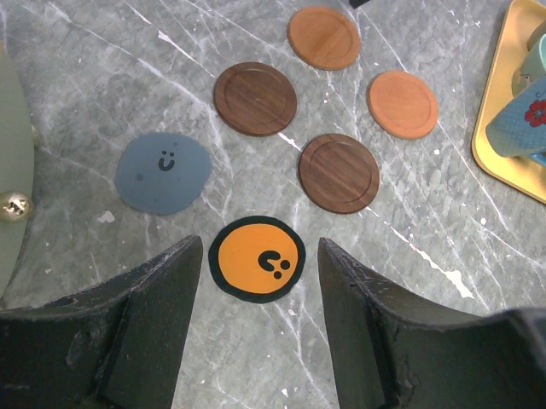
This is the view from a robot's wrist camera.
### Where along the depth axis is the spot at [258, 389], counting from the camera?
28.7 centimetres

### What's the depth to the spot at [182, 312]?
12.7 centimetres

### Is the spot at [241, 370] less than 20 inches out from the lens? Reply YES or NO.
YES

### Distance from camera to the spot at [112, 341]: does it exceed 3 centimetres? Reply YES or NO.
YES

